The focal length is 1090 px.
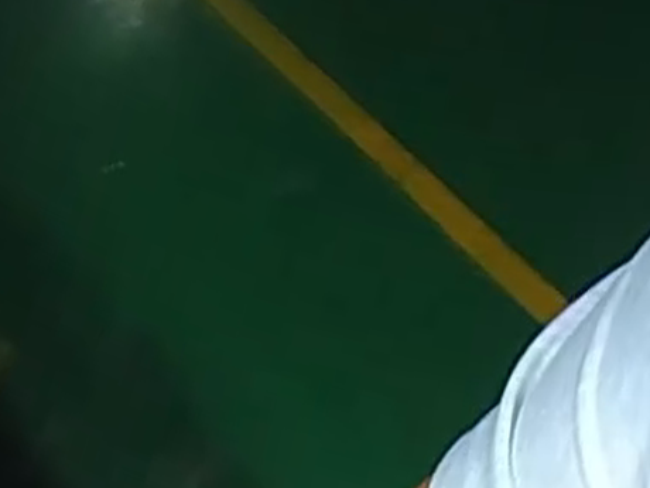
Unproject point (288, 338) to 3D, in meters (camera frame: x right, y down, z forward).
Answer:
(-0.053, 0.137, 1.574)

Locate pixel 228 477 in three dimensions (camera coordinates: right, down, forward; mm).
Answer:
(-112, 267, 1250)

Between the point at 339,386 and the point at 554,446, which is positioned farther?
the point at 339,386

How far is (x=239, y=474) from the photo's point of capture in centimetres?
125.7

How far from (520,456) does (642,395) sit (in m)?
0.04

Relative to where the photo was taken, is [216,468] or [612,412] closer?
[612,412]

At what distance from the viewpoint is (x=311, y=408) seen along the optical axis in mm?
1605

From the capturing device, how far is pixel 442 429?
157.5 centimetres

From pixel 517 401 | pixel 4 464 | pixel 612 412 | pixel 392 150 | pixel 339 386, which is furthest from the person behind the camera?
pixel 392 150

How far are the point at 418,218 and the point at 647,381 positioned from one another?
5.665ft

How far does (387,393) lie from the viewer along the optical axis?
154.1 centimetres

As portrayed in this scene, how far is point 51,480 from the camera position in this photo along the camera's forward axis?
3.901ft

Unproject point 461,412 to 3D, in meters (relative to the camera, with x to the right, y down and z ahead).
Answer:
(0.189, 0.234, 1.541)

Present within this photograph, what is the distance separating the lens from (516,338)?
85.48 inches

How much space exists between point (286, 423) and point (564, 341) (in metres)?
1.35

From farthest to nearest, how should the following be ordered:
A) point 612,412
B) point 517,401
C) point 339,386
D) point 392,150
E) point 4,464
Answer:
point 392,150 → point 339,386 → point 4,464 → point 517,401 → point 612,412

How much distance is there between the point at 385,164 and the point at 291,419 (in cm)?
50.9

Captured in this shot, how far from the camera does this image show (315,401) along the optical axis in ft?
5.24

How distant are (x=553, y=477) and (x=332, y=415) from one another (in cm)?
135.5

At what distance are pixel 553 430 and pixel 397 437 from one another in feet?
4.36

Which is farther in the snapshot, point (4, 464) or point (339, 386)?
point (339, 386)

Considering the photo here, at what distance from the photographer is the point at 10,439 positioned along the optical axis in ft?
3.85

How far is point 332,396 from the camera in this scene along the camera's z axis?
5.170 feet
